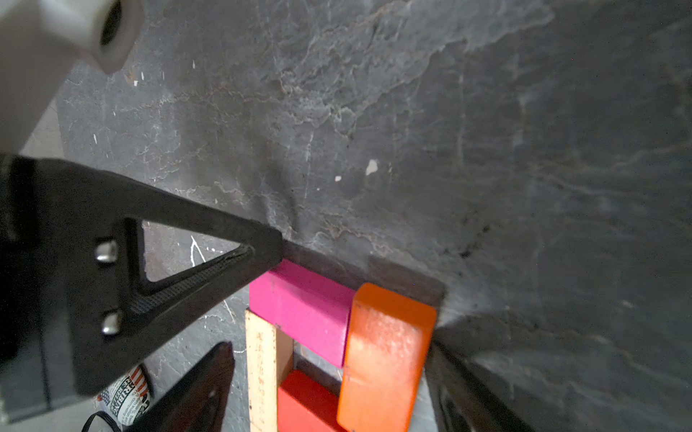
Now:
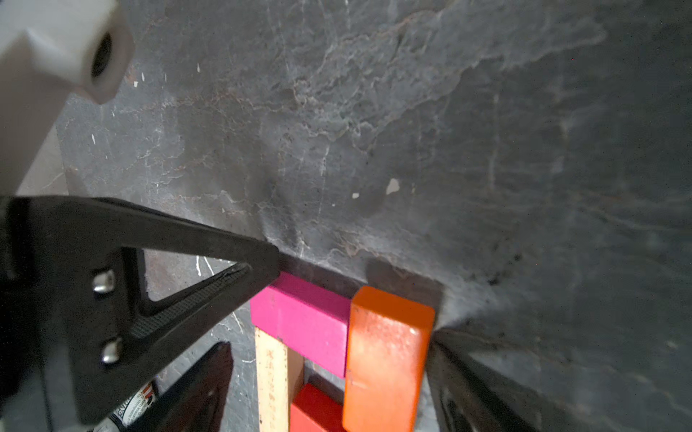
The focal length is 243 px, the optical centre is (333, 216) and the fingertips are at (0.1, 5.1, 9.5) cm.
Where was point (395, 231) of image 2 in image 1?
[375, 210]
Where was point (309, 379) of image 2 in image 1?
[297, 364]
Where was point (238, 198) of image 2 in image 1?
[230, 188]
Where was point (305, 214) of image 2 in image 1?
[292, 199]
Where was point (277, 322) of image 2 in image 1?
[276, 308]
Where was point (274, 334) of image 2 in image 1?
[271, 320]
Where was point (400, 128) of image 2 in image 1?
[377, 111]
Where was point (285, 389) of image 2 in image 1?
[274, 371]
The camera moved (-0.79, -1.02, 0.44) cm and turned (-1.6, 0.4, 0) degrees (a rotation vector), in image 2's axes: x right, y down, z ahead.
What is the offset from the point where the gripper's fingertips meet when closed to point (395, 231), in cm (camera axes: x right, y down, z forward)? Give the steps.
Same point in image 1: (375, 210)
Lens distortion: small, but non-square pixels can throw off triangulation
Depth ≈ 9.5 cm
Right of the camera = (x - centre x) * depth / focal length = (395 - 333) * 9.5 / 243 = 2.4 cm
Down from the camera = (y - centre y) * depth / focal length = (231 - 216) * 9.5 / 243 = 0.6 cm
From the fingertips = (right, down, depth) - fingertips = (2.4, 0.6, 9.5) - (0.1, 5.1, 9.5) = (2.3, -4.5, 0.0) cm
Between the fingers? no
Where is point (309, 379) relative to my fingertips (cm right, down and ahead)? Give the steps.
Same point in image 1: (297, 364)
Lens distortion: small
Without the rotation = (297, 364) rotated by (1.6, -0.4, 0) degrees = (296, 355)
Shift in y = 355 - 379 = -24 px
Pixels from centre = 355 - 216 = 139 px
Depth = (focal length * move down - pixels from centre * move ahead) / shift = (243 * (-1.02) - 139 * 0.44) / (-24) = (-247.86 - 61.16) / (-24) = -309.02 / (-24) = 12.9 cm
Right of the camera ≈ -1.3 cm
Down from the camera ≈ 8.1 cm
From the fingertips = (right, down, depth) - fingertips = (-1.3, 8.1, 12.9) - (0.1, 5.1, 9.5) = (-1.4, 3.0, 3.4) cm
Between the fingers? no
